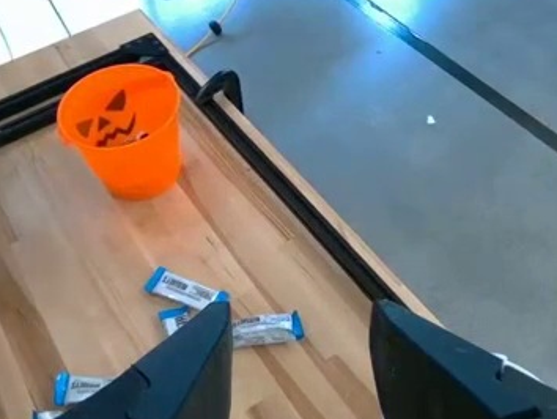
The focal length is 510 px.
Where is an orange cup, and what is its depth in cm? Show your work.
Location: (118, 107)
Edge pixels: (118, 65), (118, 196)
Apparent span = 196 - 65 = 131 px
Real span ≈ 16.8 cm
Depth = focal length * real span / apparent span = 510 * 16.8 / 131 = 65.4 cm
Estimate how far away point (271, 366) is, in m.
0.54
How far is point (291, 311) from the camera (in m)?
0.57
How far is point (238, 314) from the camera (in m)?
0.58
